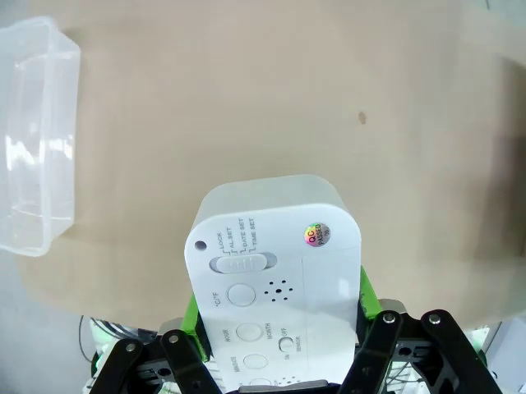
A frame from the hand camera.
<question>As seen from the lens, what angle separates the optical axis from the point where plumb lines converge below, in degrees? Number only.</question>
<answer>11</answer>
